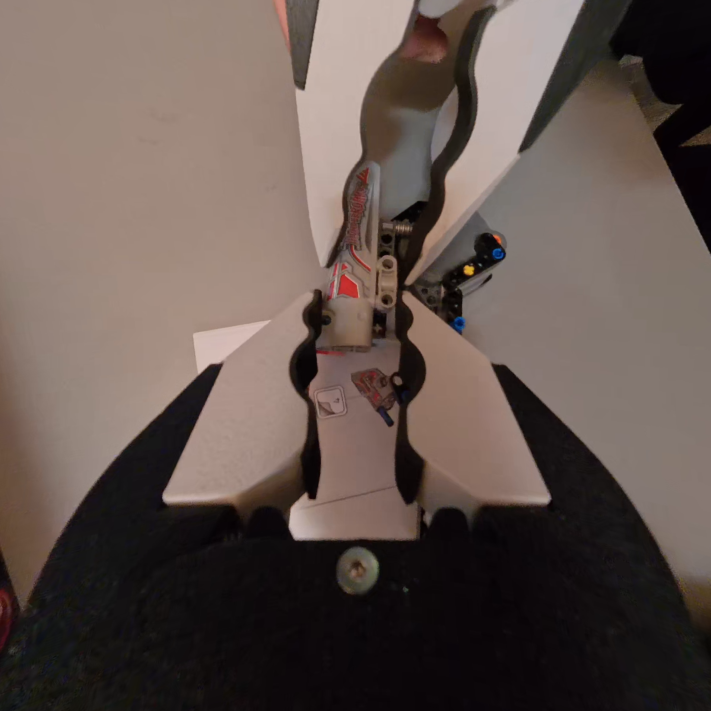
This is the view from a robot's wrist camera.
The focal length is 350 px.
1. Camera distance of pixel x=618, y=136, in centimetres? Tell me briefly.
The depth of pixel x=618, y=136 is 21.0 centimetres.
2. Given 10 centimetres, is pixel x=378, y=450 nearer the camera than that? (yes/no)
no
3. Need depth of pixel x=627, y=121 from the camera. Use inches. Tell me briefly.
The camera sees pixel x=627, y=121 at a depth of 8.3 inches.
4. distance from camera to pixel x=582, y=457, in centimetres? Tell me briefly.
The z-distance from the camera to pixel x=582, y=457 is 7.2 centimetres.
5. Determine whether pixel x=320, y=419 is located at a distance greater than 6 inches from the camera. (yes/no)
yes
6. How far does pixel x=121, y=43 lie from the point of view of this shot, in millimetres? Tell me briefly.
The estimated depth of pixel x=121, y=43 from the camera is 189 millimetres.
